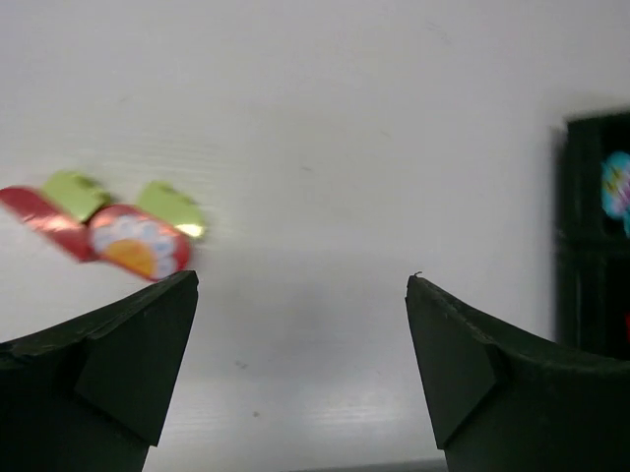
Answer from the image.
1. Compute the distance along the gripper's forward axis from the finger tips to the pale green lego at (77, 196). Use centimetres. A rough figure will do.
9cm.
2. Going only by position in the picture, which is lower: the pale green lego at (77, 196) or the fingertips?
The fingertips.
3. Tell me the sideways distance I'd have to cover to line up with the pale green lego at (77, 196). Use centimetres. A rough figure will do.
14cm to the left.
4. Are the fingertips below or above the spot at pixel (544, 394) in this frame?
Above.
